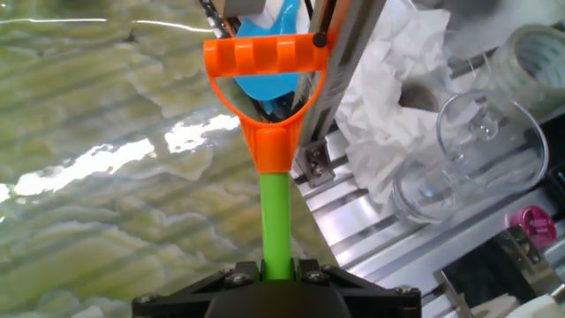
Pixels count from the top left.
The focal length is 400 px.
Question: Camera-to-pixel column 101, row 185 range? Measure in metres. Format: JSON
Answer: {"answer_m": 0.393}

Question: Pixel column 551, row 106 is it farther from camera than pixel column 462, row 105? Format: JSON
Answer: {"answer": true}

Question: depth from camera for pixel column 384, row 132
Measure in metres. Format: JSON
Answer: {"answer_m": 0.415}

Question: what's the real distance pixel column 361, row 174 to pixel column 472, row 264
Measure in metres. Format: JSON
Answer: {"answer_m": 0.138}

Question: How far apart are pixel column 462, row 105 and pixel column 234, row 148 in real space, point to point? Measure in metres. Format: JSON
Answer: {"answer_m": 0.225}

